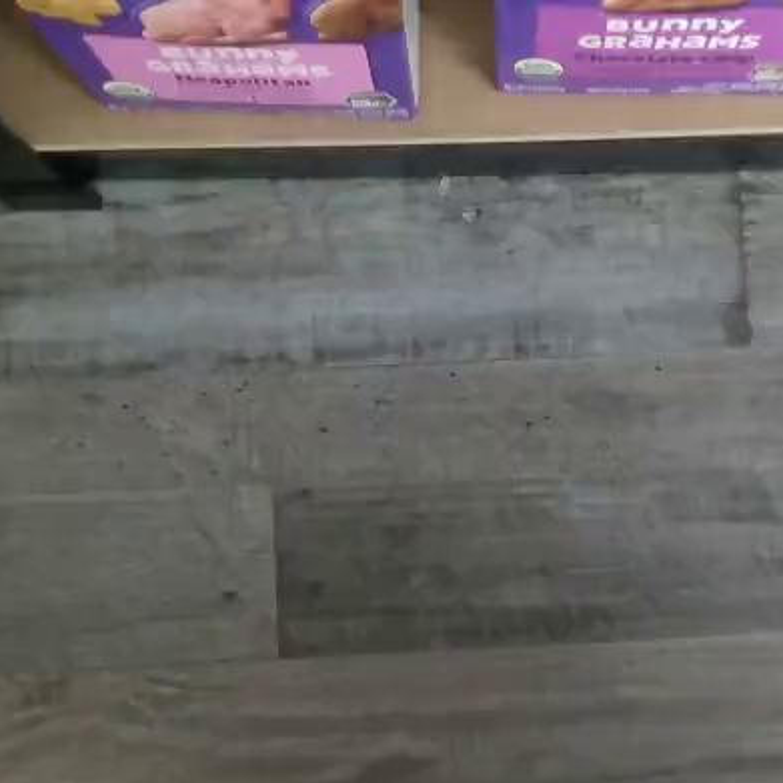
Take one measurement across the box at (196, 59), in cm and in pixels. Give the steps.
Real size ≈ 14.0 cm
Opposite edges: (63, 59), (417, 59)
Size in pixels = 417 − 63 = 354 px
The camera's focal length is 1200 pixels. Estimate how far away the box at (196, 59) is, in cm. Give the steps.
Depth = focal length × real size ÷ size in pixels = 1200 × 14.0 ÷ 354 = 47.5 cm
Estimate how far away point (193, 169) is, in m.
0.605
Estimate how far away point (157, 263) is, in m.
0.608
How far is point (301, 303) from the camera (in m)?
0.606
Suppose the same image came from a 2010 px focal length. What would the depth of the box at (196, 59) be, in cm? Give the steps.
Depth = focal length × real size ÷ size in pixels = 2010 × 14.0 ÷ 354 = 79.5 cm
